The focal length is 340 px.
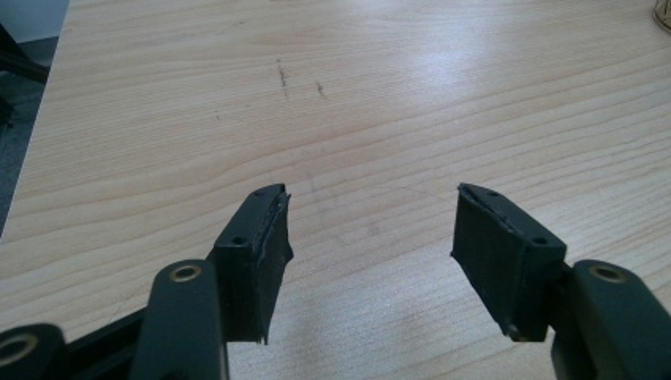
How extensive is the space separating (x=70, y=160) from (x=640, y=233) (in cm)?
28.3

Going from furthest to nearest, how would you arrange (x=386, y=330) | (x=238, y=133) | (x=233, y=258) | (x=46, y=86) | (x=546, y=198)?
1. (x=46, y=86)
2. (x=238, y=133)
3. (x=546, y=198)
4. (x=386, y=330)
5. (x=233, y=258)

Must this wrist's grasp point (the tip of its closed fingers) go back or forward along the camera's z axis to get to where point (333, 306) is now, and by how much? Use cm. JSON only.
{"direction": "forward", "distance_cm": 2.4}

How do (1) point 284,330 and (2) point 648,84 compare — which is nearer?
(1) point 284,330

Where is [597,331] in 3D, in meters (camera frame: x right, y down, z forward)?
(0.042, 0.023, 0.055)

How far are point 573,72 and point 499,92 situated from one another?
0.177ft

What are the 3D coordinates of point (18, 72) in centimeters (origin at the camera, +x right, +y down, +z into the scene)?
(-99.9, -37.1, 107.8)

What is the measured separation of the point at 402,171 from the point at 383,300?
0.216 ft

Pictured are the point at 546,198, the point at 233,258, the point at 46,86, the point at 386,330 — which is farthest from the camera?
the point at 46,86

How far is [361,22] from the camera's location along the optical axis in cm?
25.2

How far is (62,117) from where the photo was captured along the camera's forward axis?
20.4 cm

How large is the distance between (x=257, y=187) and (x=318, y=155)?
0.036 meters

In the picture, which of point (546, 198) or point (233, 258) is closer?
point (233, 258)

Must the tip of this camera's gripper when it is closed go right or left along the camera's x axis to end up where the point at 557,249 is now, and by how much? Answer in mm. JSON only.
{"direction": "right", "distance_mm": 34}

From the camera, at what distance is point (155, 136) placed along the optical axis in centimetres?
19.3

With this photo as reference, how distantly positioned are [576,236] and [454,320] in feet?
0.229

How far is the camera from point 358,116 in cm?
19.6

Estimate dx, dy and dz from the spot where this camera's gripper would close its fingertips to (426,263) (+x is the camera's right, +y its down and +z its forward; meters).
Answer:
(0.029, 0.025, 0.033)

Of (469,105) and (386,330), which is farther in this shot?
(469,105)

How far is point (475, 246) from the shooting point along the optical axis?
9.0 cm

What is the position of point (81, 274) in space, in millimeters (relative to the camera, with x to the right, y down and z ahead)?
(-109, 37, 147)

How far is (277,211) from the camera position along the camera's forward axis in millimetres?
92

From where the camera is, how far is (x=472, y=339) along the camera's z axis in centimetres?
12.8

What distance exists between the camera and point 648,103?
0.195 m

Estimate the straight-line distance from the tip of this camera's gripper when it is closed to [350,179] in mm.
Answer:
60

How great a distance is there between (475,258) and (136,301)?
0.431 feet

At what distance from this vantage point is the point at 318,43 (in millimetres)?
238
